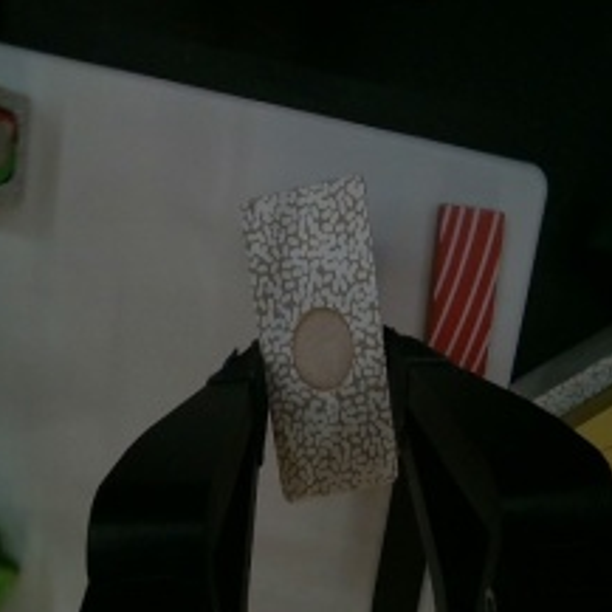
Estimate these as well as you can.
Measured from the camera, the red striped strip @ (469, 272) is 7 inches away.
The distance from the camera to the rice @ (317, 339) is 5 inches.
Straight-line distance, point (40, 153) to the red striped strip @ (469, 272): 8 inches.
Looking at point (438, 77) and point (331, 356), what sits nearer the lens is point (331, 356).
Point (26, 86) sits 8 inches from the camera.
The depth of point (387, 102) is 8 inches.
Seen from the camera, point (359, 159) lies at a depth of 8 inches.
